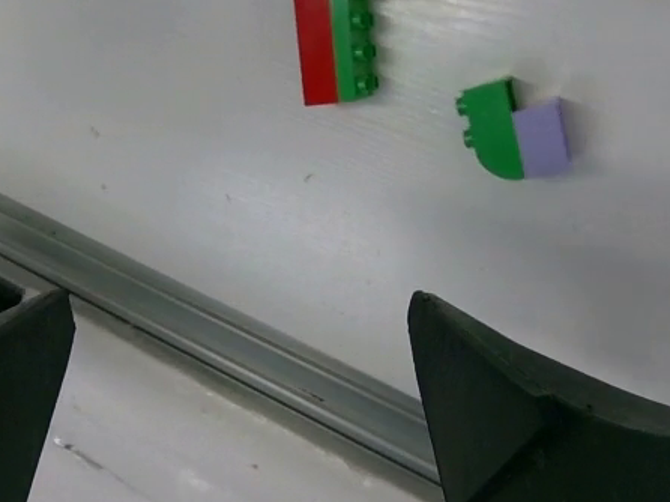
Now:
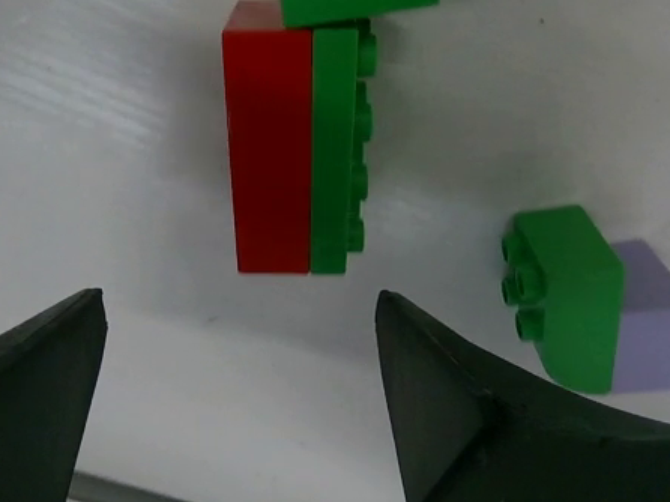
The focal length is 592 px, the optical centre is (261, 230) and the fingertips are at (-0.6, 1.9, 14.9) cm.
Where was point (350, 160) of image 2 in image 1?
[351, 49]
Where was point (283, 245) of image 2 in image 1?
[324, 88]
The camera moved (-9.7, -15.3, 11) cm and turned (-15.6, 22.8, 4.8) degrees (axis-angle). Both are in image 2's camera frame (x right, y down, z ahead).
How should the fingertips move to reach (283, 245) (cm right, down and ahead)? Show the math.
Match in image 1: (324, 88)
Lens distortion: small
Without the rotation = (324, 88) rotated by (15.6, -22.8, -4.8) degrees = (53, -108)
Shift in y = -108 - 245 = -353 px
Pixels from centre = -108 - 230 = -338 px
Depth = (focal length · move down - pixels from centre · move ahead) / shift = (592 · (-15.3) - (-338) · 11) / (-353) = (-9057.6 - (-3718)) / (-353) = -5339.6 / (-353) = 15.1 cm
Right of the camera = (x - centre x) · depth / focal length = (283 - 261) · 15.1 / 592 = 0.6 cm
Down from the camera = (y - centre y) · depth / focal length = (245 - 230) · 15.1 / 592 = 0.4 cm
From the fingertips = (right, down, depth) - fingertips = (0.6, 0.4, 15.1) - (-0.6, 1.9, 14.9) = (1.2, -1.5, 0.2) cm
Would closing now pinch that exact spot? maybe
